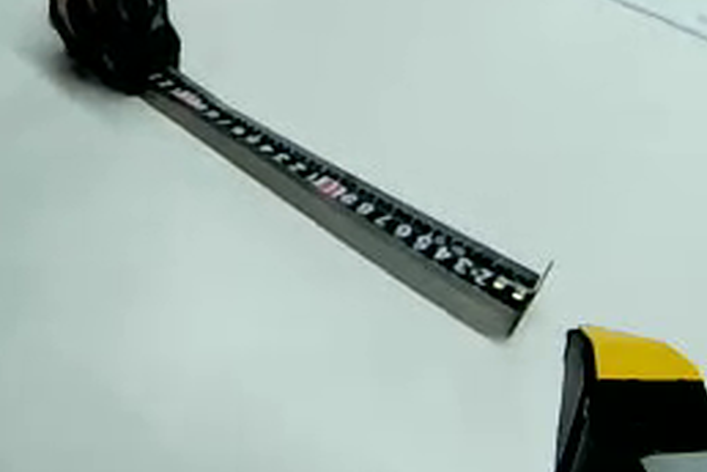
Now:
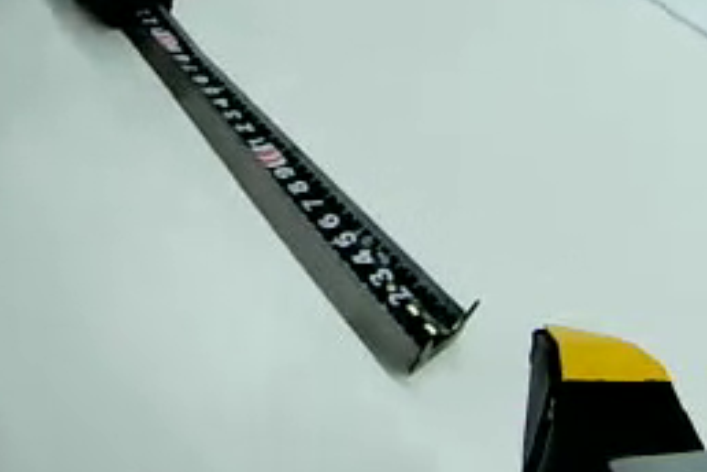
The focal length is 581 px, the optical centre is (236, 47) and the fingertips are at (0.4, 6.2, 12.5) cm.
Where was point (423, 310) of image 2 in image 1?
[508, 282]
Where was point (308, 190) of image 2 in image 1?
[375, 209]
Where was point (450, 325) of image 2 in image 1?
[531, 288]
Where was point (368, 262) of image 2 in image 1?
[447, 256]
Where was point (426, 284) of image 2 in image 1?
[501, 261]
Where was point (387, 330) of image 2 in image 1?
[480, 306]
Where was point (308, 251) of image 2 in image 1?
[394, 261]
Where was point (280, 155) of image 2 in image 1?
[338, 184]
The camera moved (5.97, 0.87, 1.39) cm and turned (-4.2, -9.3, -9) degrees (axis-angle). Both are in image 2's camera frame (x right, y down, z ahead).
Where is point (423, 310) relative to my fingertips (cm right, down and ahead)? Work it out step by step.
In image 1: (508, 282)
Lens distortion: too large to triangulate
Estimated depth ≈ 16.8 cm
Right of the camera ≈ 6.1 cm
Down from the camera ≈ 8.5 cm
From the fingertips = (right, down, depth) - fingertips = (6.1, 8.5, 16.8) - (0.4, 6.2, 12.5) = (5.7, 2.3, 4.3) cm
Would closing now pinch that exact spot? no
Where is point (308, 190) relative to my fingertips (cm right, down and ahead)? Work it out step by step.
In image 1: (375, 209)
Lens distortion: small
With the camera's turn undone = (375, 209) rotated by (4.2, 9.3, 9) degrees = (450, 199)
Parallax in x = 450 - 308 = 142 px
Pixels from centre = 450 - 236 = 214 px
Depth = (focal length · move right - pixels from centre · move ahead) / parallax = (581 · 5.97 - 214 · 1.39) / 142 = (3468.57 - 297.46) / 142 = 3171.11 / 142 = 22.3 cm
Right of the camera = (x - centre x) · depth / focal length = (308 - 236) · 22.3 / 581 = 2.8 cm
Down from the camera = (y - centre y) · depth / focal length = (190 - 47) · 22.3 / 581 = 5.5 cm
From the fingertips = (right, down, depth) - fingertips = (2.8, 5.5, 22.3) - (0.4, 6.2, 12.5) = (2.4, -0.7, 9.8) cm
Would closing now pinch that exact spot? no
